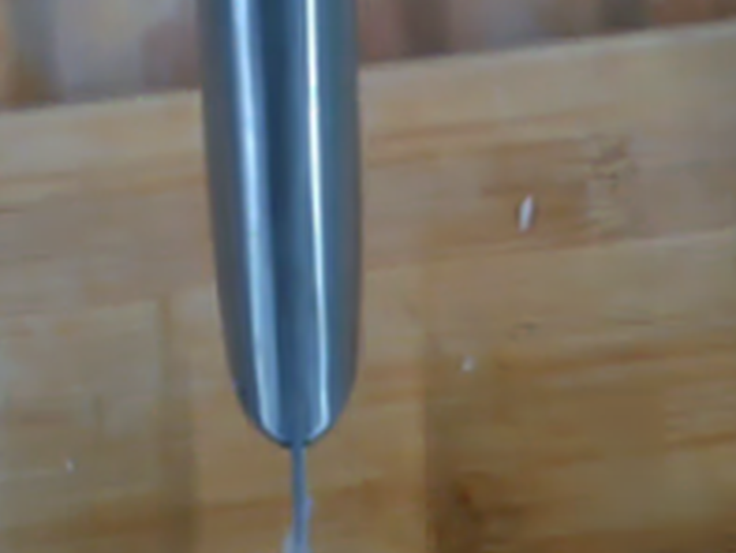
Using depth, how far is point [106, 199] from point [532, 394]? Give it in cm. about 9.0 centimetres
depth of point [577, 461]
Give it in cm. about 32.5 centimetres
What's the depth to point [532, 394]? Give it in cm. about 32.5 centimetres
please estimate depth for point [457, 524]
Give it in cm. about 32.5 centimetres
depth of point [457, 341]
Give it in cm. about 32.5 centimetres
How far away does point [730, 539] sit from the point where this was shot? Give it in cm. about 32.5 centimetres
Give me the depth of point [528, 188]. Give it in cm. about 32.5 centimetres
Distance from camera to point [106, 199]: does it exceed 20 centimetres? yep
